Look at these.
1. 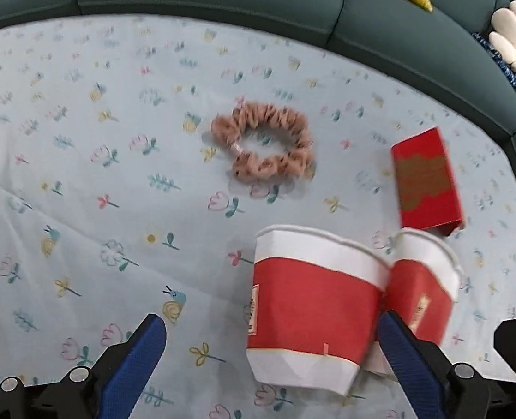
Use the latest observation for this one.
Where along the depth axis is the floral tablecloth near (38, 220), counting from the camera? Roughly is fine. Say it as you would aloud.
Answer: One hundred fifty-seven millimetres
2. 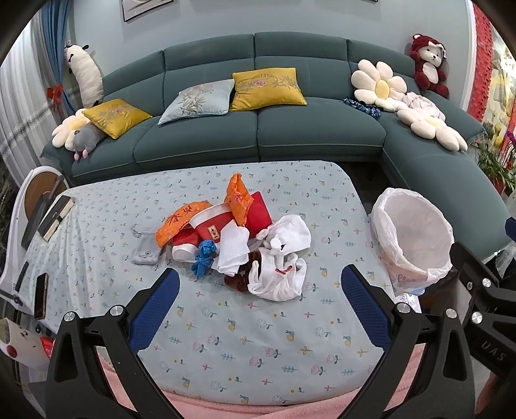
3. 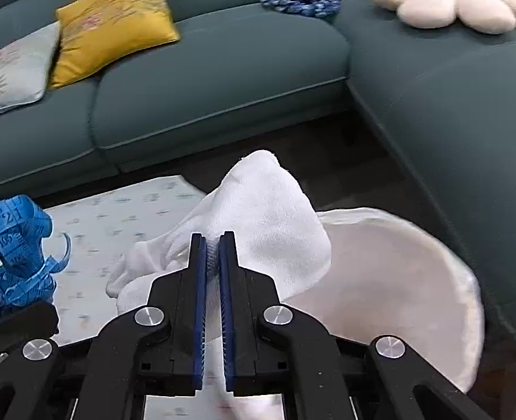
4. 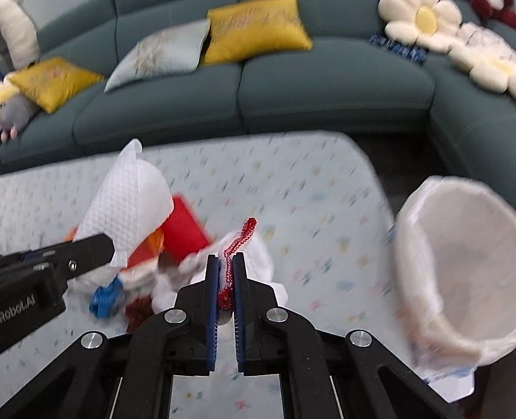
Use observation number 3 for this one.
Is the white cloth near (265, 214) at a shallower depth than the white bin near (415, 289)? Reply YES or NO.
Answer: YES
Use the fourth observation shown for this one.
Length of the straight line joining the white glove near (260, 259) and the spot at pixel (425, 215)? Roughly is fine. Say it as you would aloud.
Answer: Two hundred thirty-seven millimetres
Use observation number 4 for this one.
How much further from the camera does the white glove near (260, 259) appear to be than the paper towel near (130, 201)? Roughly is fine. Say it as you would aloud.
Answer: One hundred forty-nine millimetres
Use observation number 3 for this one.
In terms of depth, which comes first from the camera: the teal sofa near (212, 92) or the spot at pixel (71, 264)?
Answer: The spot at pixel (71, 264)
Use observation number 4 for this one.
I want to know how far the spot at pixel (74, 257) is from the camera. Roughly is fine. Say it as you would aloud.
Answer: One hundred eight millimetres
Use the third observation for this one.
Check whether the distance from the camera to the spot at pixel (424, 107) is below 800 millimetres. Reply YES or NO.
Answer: YES
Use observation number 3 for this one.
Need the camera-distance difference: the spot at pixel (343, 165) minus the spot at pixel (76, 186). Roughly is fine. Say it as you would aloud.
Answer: One hundred fifty-one millimetres
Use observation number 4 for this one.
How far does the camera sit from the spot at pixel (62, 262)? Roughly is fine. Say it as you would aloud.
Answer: Ninety-six millimetres
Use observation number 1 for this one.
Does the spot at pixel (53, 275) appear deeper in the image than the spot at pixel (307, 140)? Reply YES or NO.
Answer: NO
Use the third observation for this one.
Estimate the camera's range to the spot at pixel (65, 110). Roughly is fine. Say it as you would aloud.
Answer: Eight hundred fifty-two millimetres
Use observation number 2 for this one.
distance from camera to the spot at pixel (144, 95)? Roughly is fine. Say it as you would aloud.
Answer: One thousand two hundred one millimetres
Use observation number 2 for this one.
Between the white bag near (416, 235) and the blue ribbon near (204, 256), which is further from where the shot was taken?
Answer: The white bag
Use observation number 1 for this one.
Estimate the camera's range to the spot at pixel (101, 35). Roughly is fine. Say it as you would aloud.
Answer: Two hundred forty-nine millimetres
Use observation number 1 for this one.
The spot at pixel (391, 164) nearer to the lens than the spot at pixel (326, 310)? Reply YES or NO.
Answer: NO
